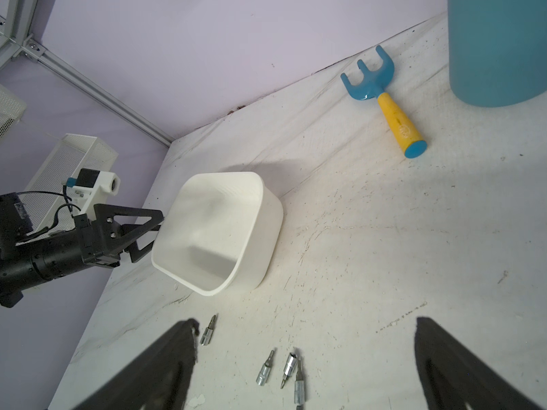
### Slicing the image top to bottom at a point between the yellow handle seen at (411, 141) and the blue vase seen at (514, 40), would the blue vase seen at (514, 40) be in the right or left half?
Right

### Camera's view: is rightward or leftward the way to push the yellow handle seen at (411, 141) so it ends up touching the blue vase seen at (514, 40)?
Rightward

